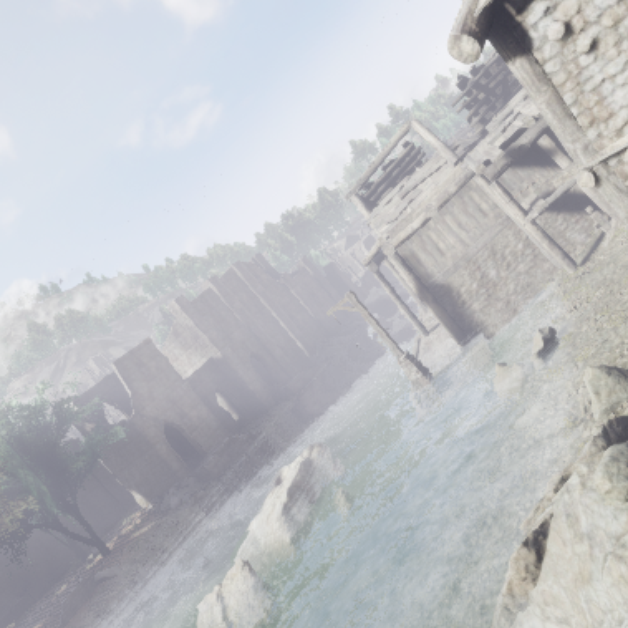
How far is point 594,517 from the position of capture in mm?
7748

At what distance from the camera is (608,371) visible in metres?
10.5

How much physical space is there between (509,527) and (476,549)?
0.94 meters

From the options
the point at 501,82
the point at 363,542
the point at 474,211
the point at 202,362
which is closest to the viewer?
the point at 363,542

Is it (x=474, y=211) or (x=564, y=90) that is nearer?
(x=564, y=90)

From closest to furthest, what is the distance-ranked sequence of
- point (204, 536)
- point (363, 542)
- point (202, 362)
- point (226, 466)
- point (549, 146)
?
point (363, 542) < point (549, 146) < point (204, 536) < point (226, 466) < point (202, 362)

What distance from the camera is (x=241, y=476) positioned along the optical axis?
115 feet

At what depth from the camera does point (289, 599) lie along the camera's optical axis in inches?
686

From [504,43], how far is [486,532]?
9.51m

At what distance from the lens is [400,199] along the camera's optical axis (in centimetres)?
2443

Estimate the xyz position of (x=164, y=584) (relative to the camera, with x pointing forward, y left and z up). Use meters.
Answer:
(26.54, 7.30, -13.00)

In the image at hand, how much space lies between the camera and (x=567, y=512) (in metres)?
8.24

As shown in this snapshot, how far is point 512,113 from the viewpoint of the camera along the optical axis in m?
21.2

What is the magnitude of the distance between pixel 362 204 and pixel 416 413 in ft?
35.4

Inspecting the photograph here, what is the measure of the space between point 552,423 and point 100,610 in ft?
82.6

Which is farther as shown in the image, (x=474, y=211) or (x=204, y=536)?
(x=204, y=536)

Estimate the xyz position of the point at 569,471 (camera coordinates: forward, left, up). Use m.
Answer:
(9.34, -4.29, -2.61)

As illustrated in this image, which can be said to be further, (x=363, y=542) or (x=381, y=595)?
(x=363, y=542)

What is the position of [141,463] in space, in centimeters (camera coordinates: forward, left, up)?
(3917, 1265, -1073)

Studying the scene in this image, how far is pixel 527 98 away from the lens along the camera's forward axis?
20.9 m

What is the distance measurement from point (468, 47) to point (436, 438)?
14.0 meters

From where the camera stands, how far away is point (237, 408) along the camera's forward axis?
4660cm

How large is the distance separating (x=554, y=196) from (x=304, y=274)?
42900 millimetres
